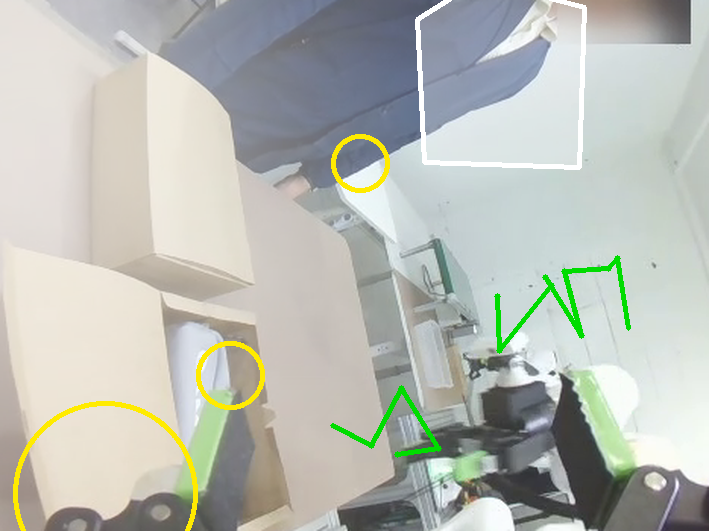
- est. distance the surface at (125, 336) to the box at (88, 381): 7 cm
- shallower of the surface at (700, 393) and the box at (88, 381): The box at (88, 381)
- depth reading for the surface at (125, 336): 41 cm
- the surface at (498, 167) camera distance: 351 cm
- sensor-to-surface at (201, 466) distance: 11 cm
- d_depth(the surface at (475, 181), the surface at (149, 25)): 159 cm
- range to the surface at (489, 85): 91 cm
